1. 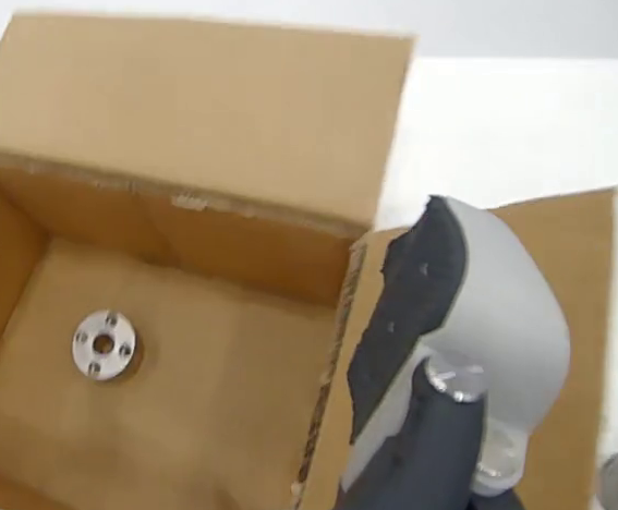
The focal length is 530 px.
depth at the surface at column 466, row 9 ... 141.2 centimeters
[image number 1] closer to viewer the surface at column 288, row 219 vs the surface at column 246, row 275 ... The surface at column 288, row 219
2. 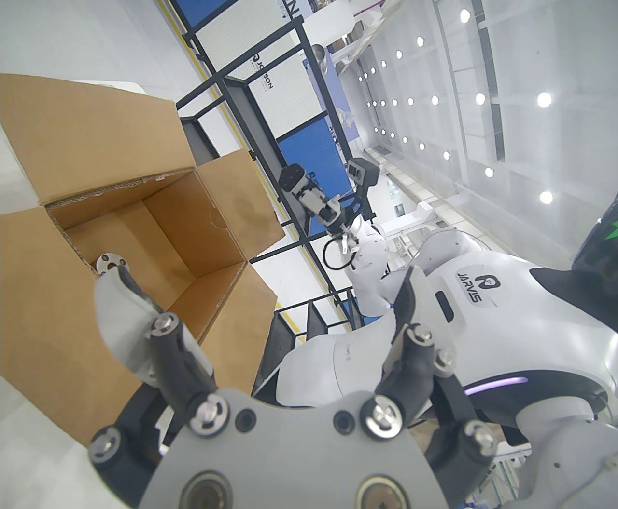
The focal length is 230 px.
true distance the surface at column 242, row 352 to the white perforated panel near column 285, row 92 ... 304.1 centimeters
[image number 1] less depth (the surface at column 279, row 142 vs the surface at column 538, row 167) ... The surface at column 279, row 142
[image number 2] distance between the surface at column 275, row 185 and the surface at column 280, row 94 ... 224.2 centimeters
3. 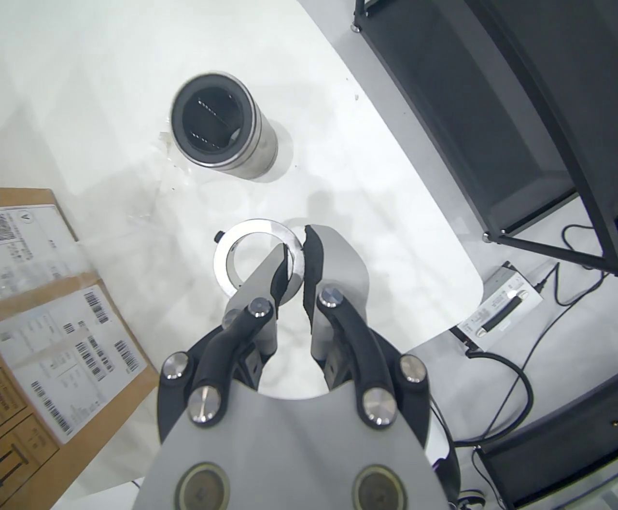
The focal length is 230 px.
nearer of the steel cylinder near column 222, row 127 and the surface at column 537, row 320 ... The steel cylinder near column 222, row 127
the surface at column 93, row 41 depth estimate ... 19.0 centimeters
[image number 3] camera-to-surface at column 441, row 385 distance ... 77.3 centimeters
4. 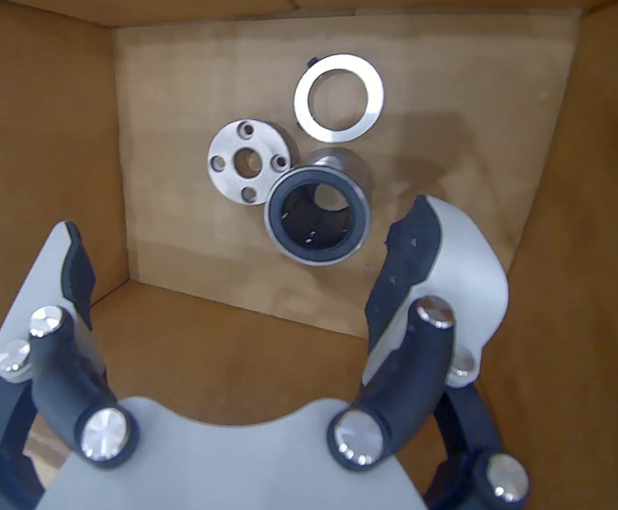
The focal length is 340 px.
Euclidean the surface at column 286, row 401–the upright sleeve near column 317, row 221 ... 10.9 centimeters
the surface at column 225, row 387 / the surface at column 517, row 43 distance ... 25.5 centimeters
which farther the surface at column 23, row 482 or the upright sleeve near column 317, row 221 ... The upright sleeve near column 317, row 221
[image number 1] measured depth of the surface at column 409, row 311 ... 9.4 centimeters
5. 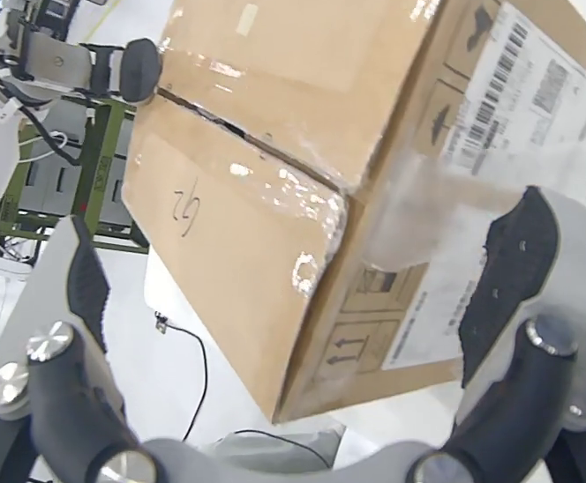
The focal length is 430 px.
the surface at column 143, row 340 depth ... 227.3 centimeters
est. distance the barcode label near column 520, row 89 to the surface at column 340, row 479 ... 19.3 centimeters
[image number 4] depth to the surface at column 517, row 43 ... 17.2 centimeters
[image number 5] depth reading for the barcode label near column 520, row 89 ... 18.8 centimeters
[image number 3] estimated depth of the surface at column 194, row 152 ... 13.1 centimeters
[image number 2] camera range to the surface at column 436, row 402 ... 7.6 centimeters
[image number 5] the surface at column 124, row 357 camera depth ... 243.2 centimeters
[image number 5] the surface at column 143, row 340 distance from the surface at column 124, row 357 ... 25.9 centimeters
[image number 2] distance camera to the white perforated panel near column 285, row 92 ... 260.2 centimeters
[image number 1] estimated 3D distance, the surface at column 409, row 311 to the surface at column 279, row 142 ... 23.2 centimeters
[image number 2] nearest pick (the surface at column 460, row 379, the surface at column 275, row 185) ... The surface at column 460, row 379
